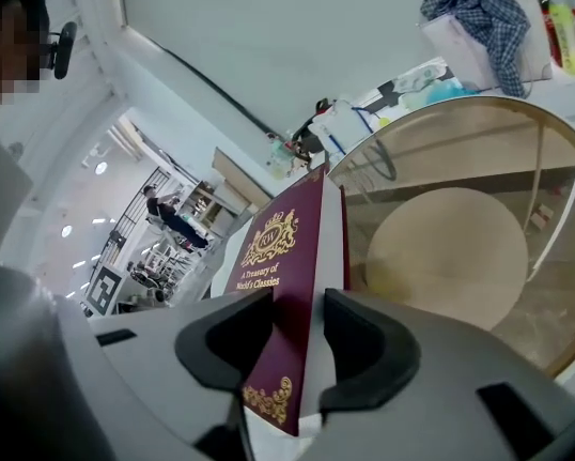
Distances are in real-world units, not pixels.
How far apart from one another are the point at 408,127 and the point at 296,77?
25.54 inches

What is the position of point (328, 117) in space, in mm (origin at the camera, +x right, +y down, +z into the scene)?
(165, -463, 553)

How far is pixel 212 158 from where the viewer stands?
5.603ft

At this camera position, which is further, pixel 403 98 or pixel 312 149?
pixel 312 149

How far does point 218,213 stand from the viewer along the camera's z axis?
275.8 cm

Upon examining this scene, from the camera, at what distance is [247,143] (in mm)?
1146

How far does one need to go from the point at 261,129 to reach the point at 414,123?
1167 mm

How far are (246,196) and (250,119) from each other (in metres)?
1.14

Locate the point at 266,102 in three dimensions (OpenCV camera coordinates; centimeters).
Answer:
(-15.6, -85.2, 88.7)

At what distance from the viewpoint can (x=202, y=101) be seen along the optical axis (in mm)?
953

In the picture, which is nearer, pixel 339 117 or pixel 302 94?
pixel 339 117

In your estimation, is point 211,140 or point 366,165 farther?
point 211,140

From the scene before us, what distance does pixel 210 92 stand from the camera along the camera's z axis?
3.151ft

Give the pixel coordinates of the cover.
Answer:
(282, 295)

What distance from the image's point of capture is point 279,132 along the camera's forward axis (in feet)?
3.62

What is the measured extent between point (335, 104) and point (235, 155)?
1.05 metres

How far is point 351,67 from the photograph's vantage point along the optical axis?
1.455ft

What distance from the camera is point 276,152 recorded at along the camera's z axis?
1125mm

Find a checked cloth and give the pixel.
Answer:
[485, 6]
